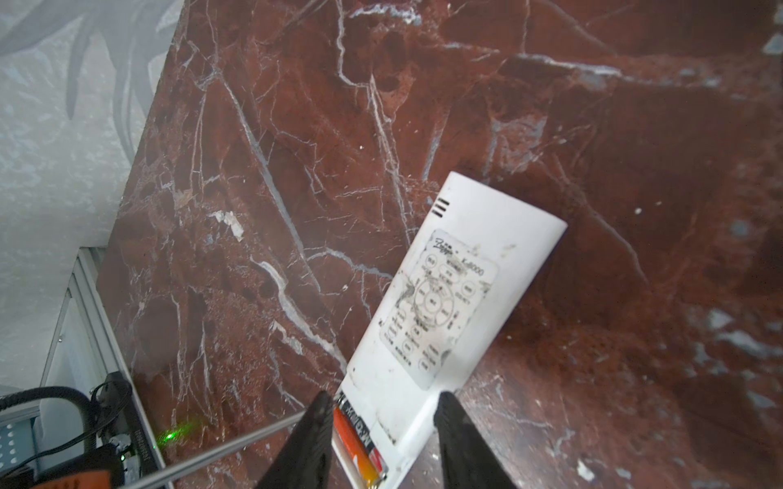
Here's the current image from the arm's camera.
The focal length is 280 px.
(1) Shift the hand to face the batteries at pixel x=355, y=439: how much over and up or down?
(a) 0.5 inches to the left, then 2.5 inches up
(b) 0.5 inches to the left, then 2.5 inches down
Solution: (b)
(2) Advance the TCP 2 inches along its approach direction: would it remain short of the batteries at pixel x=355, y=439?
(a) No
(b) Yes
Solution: (a)
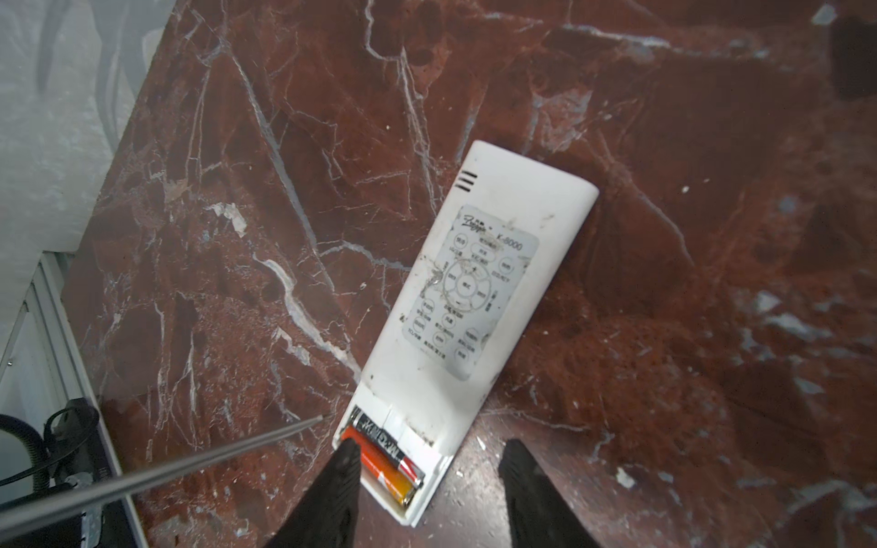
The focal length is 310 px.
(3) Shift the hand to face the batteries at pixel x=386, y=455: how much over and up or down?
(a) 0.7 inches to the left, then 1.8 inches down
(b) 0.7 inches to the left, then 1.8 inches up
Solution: (a)
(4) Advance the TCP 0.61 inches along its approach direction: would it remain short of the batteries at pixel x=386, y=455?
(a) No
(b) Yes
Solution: (b)
